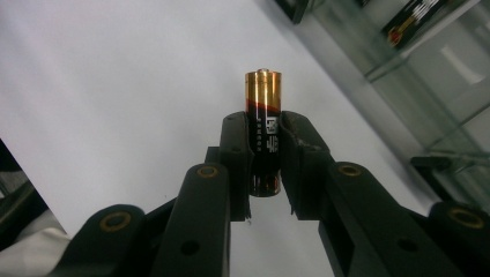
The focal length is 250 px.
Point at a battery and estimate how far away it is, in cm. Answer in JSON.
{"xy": [262, 80], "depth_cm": 8.5}
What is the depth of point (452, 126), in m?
0.091
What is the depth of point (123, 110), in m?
0.152
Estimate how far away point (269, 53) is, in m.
0.139
